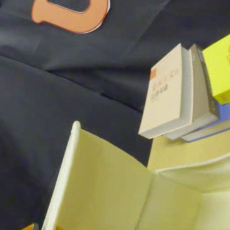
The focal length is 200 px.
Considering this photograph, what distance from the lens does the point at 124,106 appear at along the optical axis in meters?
1.036

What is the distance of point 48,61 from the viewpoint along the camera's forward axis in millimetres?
978

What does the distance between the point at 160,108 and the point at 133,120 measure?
50.3 cm

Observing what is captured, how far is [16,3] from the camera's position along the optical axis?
70.9 centimetres

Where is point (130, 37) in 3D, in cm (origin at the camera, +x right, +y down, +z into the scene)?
(8.2, -34.8, 75.6)

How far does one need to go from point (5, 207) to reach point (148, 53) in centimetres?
101.2

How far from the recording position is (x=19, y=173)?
0.844 m

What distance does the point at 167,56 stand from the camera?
0.633 metres

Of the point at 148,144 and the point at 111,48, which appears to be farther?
the point at 148,144

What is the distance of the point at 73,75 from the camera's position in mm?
1012

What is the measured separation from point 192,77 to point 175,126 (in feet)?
0.506

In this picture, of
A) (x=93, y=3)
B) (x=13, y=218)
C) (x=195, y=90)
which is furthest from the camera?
(x=13, y=218)

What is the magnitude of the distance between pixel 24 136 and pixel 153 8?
86.3cm

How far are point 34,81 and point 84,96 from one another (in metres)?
0.279

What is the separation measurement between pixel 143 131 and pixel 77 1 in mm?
592

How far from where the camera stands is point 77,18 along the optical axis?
2.409 feet

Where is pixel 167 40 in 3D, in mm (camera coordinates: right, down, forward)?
(222, -321, 716)

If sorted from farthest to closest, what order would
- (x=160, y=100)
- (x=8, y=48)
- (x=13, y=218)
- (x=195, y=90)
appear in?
1. (x=8, y=48)
2. (x=13, y=218)
3. (x=160, y=100)
4. (x=195, y=90)

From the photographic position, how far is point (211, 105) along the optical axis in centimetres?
41.5

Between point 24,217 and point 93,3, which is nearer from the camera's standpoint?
point 93,3

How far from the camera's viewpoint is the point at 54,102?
3.204 feet

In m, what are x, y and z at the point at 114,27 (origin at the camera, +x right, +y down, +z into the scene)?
(0.025, -0.391, 0.736)
